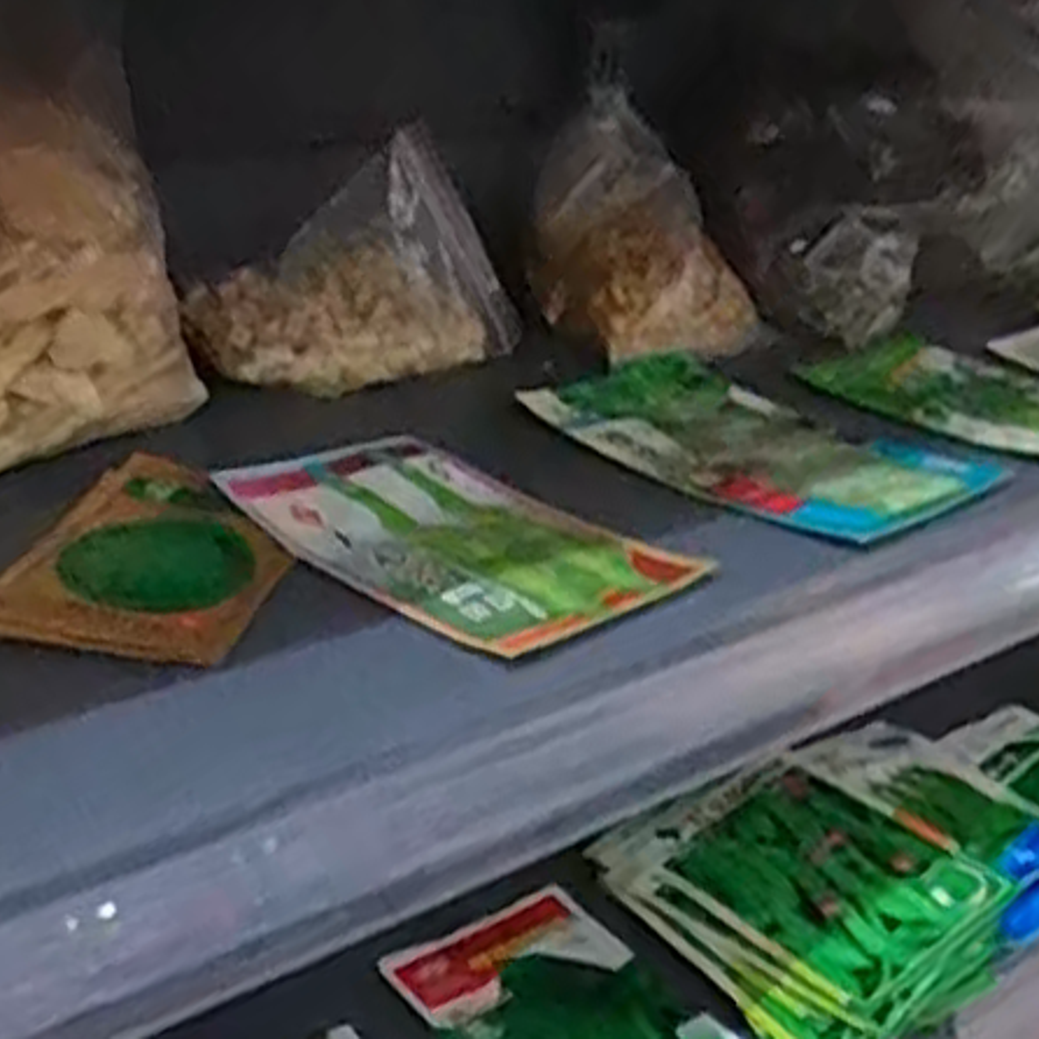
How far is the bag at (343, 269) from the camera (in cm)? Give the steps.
Opposite edges: (201, 361), (476, 225)
True size: about 16.4 cm
Size in pixels = sqrt((476 - 201)^2 + (361 - 225)^2) = 307 px
Focal length: about 1410 px
Depth = focal length * true size / size in pixels = 1410 * 16.4 / 307 = 75.3 cm
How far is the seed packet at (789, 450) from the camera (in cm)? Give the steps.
Opposite edges: (515, 397), (1008, 475)
True size: about 24.7 cm
Size in pixels = sqrt((1008 - 515)^2 + (475 - 397)^2) = 499 px
Depth = focal length * true size / size in pixels = 1410 * 24.7 / 499 = 69.8 cm
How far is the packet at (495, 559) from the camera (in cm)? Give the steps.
Opposite edges: (213, 474), (713, 572)
True size: about 20.8 cm
Size in pixels = sqrt((713 - 213)^2 + (572 - 474)^2) = 510 px
Depth = focal length * true size / size in pixels = 1410 * 20.8 / 510 = 57.5 cm
